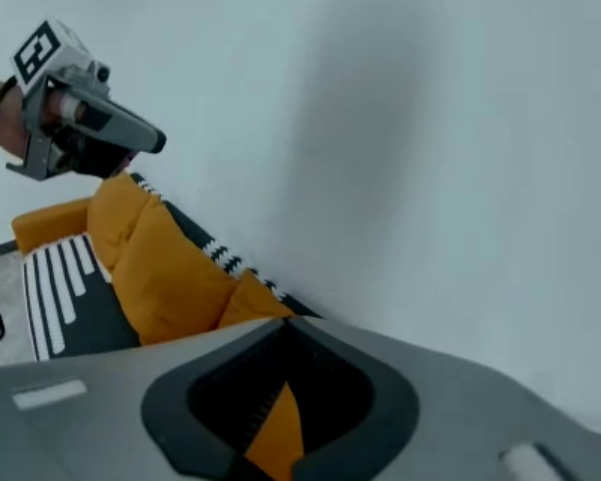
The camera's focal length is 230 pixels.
<question>How far is pixel x=190, y=305 from me, looking through this camera?</question>
<answer>Roughly 22.2 in.</answer>
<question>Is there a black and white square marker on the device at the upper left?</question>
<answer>Yes, there is.</answer>
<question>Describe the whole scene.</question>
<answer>The view is tilted, with a large pale wall filling much of the frame and a soft shadow falling on it. On the left is an orange sofa with orange cushions and a dark cover with white stripes, and above it a hand holds a grey device carrying a cube with a black and white marker. Grey and black parts of the gripper holding the camera fill the bottom of the picture.</answer>
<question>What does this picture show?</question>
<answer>A tilted view past a grey gripper shows an orange sofa with cushions and a dark and white patterned cover against a pale wall, with a hand-held device at the upper left.</answer>
<question>What's the front-to-back distance from pixel x=335, y=47 to pixel x=284, y=215, relative to the camera?</question>
<answer>Pixel x=284, y=215 is farther by 8.5 in.</answer>
